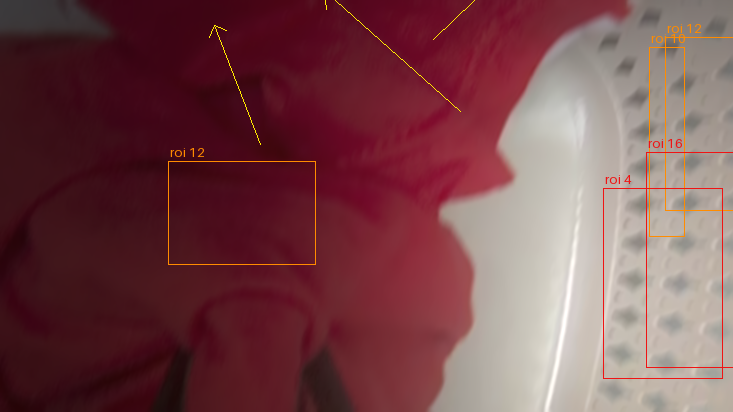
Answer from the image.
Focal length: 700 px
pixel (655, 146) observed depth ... 9.7 inches
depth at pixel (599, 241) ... 10.5 inches
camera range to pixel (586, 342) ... 10.3 inches
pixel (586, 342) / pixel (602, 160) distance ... 2.5 inches
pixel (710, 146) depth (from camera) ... 9.0 inches
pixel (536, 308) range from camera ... 10.6 inches
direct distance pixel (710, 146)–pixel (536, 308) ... 3.1 inches
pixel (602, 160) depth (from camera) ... 10.4 inches
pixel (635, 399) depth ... 9.5 inches
